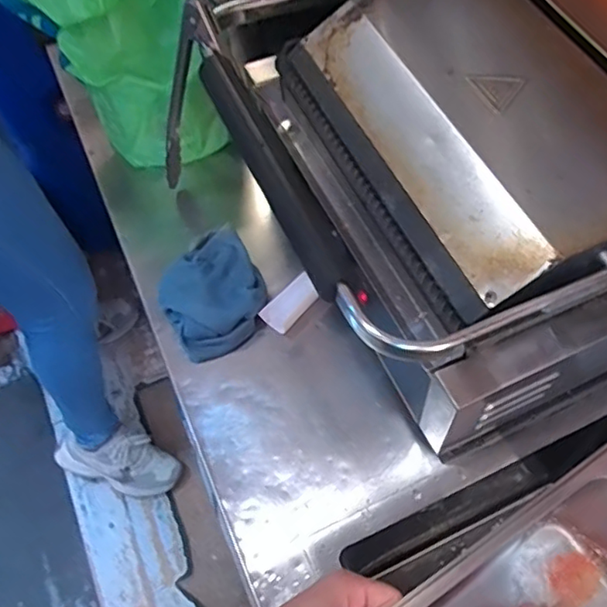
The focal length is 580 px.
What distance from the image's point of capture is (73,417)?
1.184 meters

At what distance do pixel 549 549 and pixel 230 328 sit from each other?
0.362 meters

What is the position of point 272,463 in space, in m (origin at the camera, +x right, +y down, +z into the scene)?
(-0.029, 0.149, 0.530)

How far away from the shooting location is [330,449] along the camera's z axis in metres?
0.535

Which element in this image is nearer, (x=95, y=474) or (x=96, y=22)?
(x=96, y=22)

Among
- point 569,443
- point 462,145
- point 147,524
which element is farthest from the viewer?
point 147,524

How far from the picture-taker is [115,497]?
133.9 cm

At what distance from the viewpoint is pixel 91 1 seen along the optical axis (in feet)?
1.871

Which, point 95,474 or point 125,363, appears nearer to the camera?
point 95,474

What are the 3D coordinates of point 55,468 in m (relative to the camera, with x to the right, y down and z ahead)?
(-0.577, 0.391, 1.390)

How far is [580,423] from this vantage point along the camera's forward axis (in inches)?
20.33

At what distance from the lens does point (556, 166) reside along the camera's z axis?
17.27 inches

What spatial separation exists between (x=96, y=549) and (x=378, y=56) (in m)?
1.211

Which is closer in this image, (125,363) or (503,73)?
(503,73)

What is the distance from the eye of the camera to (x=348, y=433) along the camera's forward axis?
54.1 centimetres

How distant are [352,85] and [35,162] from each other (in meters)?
0.988

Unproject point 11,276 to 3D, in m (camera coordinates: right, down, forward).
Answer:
(-0.431, -0.037, 0.918)

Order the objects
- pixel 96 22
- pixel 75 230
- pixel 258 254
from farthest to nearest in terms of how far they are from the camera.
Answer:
pixel 75 230 → pixel 258 254 → pixel 96 22

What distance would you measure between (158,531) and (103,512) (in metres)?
0.135

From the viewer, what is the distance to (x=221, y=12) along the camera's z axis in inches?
21.99

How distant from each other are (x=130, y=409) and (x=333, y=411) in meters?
1.042

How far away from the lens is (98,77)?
2.080ft

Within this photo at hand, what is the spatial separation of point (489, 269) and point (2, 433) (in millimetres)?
1382
